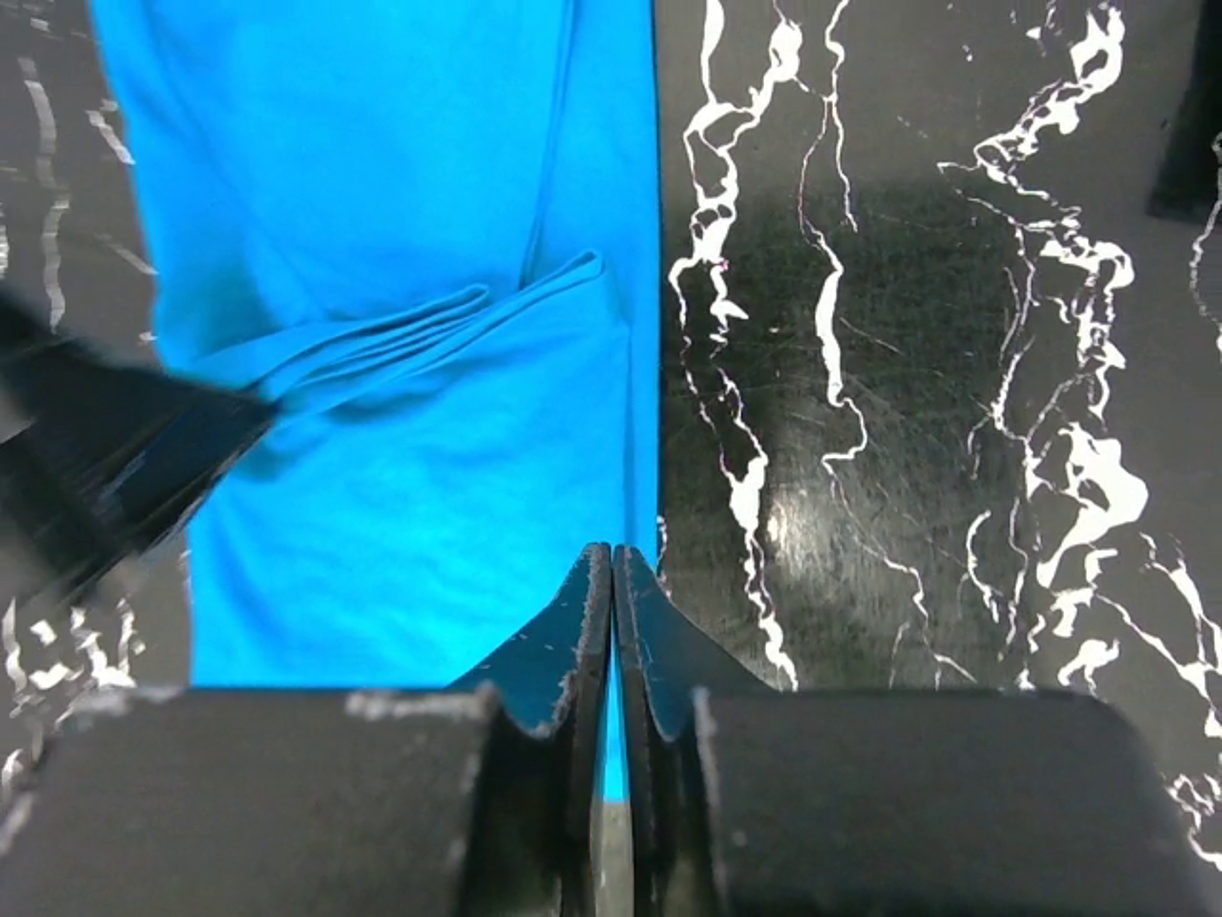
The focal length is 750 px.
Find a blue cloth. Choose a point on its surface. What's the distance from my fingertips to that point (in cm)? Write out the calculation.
Where the fingertips would meet: at (609, 564), depth ≈ 14.9 cm
Blue cloth: at (396, 195), depth ≈ 28.2 cm
Forward = object depth − fingertip depth = 28.2 − 14.9 = 13.3 cm
Right of the fingertips ≈ -8.2 cm
Down from the fingertips ≈ -12.2 cm
Straight-line distance = √(forward² + right² + down²) = √(13.3² + (-8.2)² + (-12.2)²) = 19.8 cm
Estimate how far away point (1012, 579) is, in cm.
27.1
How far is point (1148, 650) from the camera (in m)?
0.266
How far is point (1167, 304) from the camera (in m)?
0.257
